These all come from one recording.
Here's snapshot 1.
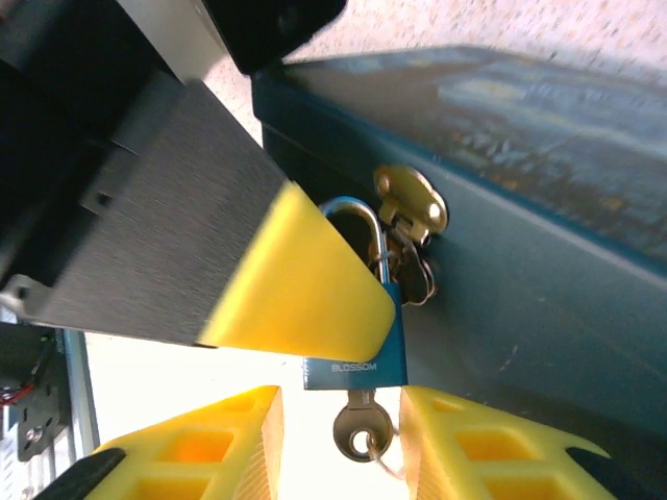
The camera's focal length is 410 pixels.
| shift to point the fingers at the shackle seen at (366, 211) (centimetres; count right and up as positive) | 1, 4 |
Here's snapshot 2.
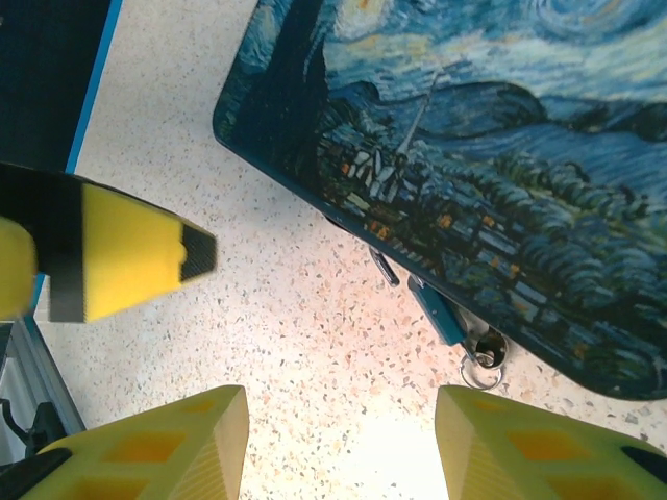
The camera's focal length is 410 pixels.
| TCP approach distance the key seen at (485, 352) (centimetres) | 6 |
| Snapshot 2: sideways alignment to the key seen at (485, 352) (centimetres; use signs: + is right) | 6 |
